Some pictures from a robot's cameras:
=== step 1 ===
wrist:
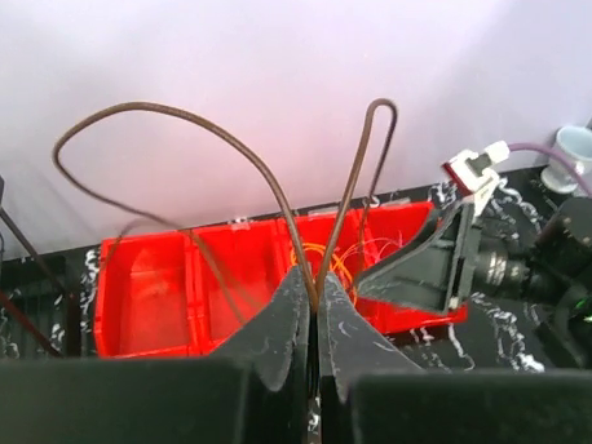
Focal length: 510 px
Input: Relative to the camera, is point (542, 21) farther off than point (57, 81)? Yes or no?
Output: yes
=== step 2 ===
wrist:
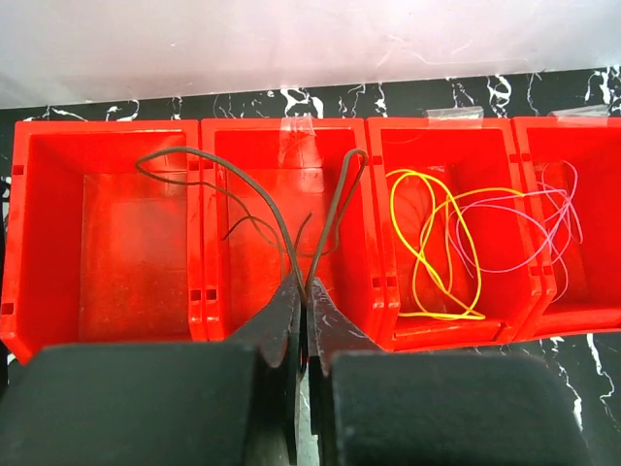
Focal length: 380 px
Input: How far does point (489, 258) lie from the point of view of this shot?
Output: roughly 12.4 inches
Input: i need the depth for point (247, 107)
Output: roughly 14.0 inches
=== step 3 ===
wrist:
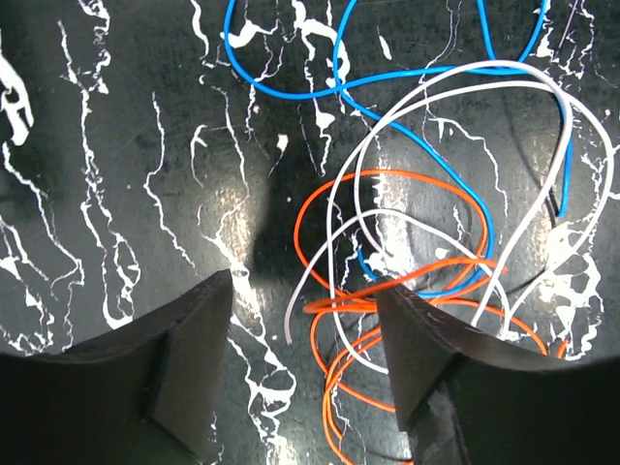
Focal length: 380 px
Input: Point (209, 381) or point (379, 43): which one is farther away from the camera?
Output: point (379, 43)
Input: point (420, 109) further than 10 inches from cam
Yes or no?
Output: no
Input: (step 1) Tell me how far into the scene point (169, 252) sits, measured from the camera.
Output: roughly 28.8 inches
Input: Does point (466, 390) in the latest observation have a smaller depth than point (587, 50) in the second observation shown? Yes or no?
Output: yes
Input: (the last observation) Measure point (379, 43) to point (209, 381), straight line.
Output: roughly 5.8 inches
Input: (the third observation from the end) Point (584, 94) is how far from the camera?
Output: roughly 31.8 inches
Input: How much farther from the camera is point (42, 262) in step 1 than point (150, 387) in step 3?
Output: 20.9 inches
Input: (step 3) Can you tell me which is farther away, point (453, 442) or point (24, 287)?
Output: point (24, 287)
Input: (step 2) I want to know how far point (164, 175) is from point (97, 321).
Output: roughly 5.2 inches
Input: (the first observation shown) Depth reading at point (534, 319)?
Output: roughly 28.7 inches
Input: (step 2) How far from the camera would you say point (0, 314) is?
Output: roughly 8.9 inches
